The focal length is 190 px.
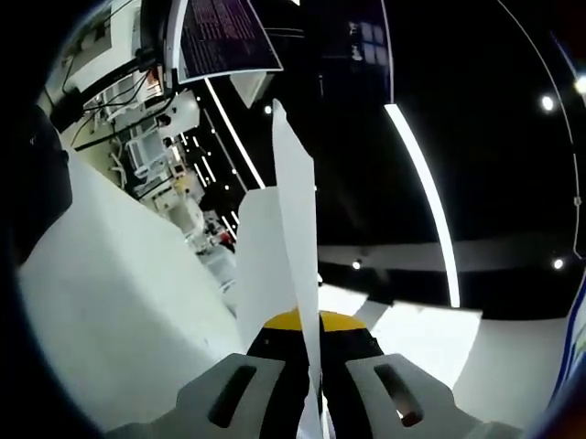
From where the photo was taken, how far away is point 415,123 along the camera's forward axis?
1.630 metres

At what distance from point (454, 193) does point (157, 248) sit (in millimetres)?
2311

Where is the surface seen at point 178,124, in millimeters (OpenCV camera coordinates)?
(-3940, -2852, 4284)

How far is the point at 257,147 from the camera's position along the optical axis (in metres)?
3.772

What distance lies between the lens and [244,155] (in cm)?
400.5

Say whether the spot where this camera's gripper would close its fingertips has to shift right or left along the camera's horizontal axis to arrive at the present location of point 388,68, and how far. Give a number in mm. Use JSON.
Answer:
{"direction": "right", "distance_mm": 282}

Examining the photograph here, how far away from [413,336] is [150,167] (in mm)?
4508

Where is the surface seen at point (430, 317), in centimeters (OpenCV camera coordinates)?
(185.4, 149.8, 223.9)

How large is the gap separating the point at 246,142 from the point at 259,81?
1.863 meters

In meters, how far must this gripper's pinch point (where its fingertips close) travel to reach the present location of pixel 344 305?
4.144

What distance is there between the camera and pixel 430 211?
6.568ft

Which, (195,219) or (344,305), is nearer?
(195,219)

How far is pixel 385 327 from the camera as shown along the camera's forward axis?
2640mm

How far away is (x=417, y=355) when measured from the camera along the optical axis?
5.966ft

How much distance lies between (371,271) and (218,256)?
102.99 inches

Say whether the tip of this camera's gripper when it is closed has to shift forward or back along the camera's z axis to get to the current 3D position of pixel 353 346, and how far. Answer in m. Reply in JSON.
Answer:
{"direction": "back", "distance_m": 0.059}

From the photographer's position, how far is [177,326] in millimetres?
148

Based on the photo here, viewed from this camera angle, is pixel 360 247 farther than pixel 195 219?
Yes

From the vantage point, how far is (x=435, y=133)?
4.963 feet

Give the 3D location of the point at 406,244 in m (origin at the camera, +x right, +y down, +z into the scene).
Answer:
(1.389, 0.357, 2.517)

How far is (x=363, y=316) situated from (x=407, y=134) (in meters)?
3.121

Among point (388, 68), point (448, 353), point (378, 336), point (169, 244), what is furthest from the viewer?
point (378, 336)

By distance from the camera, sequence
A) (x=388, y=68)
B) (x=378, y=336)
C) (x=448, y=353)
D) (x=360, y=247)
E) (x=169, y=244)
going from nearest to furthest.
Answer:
(x=169, y=244) < (x=388, y=68) < (x=448, y=353) < (x=378, y=336) < (x=360, y=247)

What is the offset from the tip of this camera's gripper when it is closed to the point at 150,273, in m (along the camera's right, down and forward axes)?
(-0.193, 0.015, 0.047)

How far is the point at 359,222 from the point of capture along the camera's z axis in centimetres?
300.7

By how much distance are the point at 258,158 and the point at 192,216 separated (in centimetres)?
241.0

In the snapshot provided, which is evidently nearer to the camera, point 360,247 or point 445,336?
point 445,336
